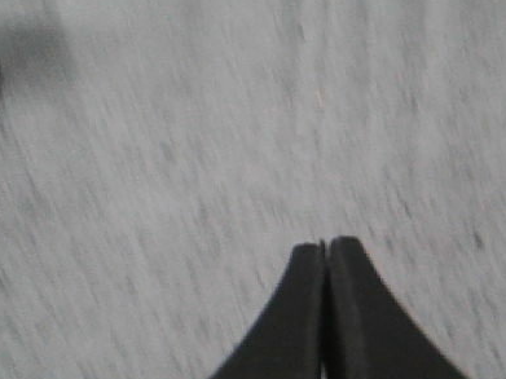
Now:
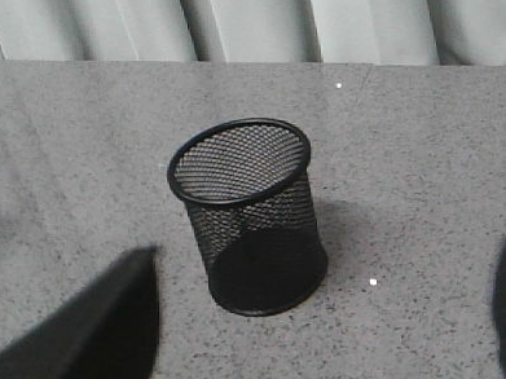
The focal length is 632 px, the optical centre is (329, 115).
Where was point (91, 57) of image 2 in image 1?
out of view
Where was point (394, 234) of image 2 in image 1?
[103, 44]
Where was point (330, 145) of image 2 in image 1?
out of view
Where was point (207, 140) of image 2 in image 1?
out of view
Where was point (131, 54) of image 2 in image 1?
out of view
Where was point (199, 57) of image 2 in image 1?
out of view
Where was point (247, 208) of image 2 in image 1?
out of view
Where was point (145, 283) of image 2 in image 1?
on the gripper
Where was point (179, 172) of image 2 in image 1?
out of view
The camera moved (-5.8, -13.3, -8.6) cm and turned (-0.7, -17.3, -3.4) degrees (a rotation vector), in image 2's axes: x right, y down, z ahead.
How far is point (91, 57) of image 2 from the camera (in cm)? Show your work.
Match in image 1: out of view, so can't triangulate
Depth by eye ~ 81.2 cm
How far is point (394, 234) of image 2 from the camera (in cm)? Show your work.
Match in image 1: (103, 44)
Lens distortion: small
With the camera's turn undone = (103, 44) rotated by (0.7, 17.3, 3.4) degrees = (307, 33)
Shift in y = 33 - 234 = -201 px
Pixels from centre = 33 - 115 = -82 px
Depth = (focal length * move down - pixels from centre * move ahead) / shift = (632 * (-13.3) - (-82) * (-8.6)) / (-201) = (-8405.6 - 705.2) / (-201) = -9110.8 / (-201) = 45.3 cm
